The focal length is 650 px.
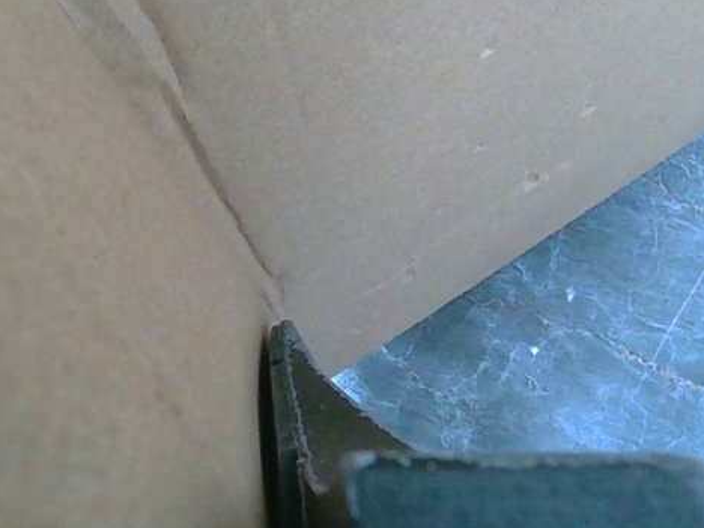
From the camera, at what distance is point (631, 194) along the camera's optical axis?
25.3 cm

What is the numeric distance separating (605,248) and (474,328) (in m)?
0.055

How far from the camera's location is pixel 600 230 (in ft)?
0.818

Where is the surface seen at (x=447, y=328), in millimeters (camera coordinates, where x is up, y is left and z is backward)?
(-24, -34, -244)

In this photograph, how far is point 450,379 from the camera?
23.8cm

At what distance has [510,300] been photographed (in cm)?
24.5

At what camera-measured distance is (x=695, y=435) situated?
0.733 feet

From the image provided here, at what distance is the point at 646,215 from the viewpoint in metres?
0.249

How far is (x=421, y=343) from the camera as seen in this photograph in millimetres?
243

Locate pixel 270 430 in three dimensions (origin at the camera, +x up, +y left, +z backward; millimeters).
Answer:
(-22, 11, -85)

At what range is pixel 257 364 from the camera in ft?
0.362

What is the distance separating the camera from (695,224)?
0.246m

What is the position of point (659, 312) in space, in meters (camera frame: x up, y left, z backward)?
(-0.016, -0.104, -0.238)
